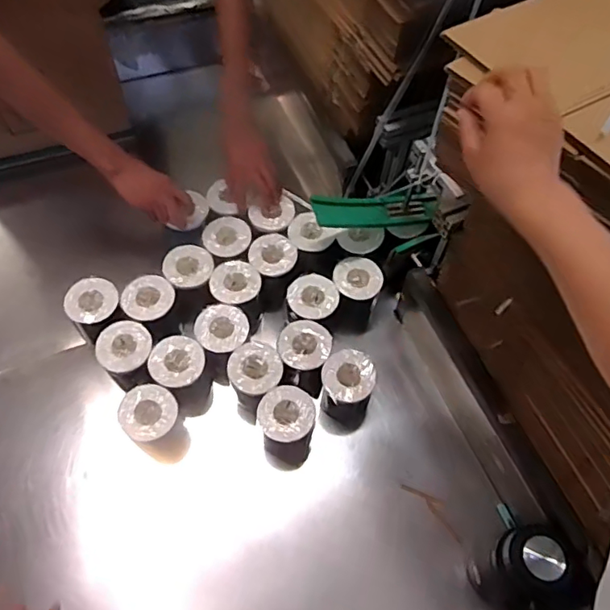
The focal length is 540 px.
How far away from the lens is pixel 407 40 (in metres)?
0.834

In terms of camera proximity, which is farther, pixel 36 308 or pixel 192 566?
pixel 36 308

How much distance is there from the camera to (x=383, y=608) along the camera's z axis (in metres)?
0.808

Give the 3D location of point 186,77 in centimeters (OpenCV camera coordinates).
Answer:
(-31.9, -61.3, 146.7)

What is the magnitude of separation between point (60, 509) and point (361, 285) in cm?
64.8

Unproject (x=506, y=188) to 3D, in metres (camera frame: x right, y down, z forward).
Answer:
(0.176, -0.102, 0.470)

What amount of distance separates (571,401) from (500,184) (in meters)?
0.412

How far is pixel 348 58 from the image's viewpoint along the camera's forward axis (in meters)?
0.976

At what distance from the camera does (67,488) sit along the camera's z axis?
925mm

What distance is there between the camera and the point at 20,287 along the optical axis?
1135 mm

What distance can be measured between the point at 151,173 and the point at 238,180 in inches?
6.54

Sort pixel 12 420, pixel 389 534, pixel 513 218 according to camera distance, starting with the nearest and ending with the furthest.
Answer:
pixel 513 218, pixel 389 534, pixel 12 420

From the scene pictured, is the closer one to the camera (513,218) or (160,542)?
(513,218)

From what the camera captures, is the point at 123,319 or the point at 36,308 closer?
the point at 123,319

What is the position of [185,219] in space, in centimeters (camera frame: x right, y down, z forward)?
(-22.6, -16.2, 103.0)

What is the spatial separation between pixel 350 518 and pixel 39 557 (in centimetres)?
51.5

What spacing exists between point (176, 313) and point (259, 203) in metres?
0.273

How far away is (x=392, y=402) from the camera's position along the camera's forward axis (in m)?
1.015

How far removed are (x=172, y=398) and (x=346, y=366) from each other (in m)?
0.295

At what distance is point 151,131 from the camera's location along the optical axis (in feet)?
4.934

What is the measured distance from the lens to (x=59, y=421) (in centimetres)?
97.2

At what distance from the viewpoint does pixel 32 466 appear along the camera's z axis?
941 millimetres

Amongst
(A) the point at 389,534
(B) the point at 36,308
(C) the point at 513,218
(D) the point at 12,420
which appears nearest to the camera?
(C) the point at 513,218
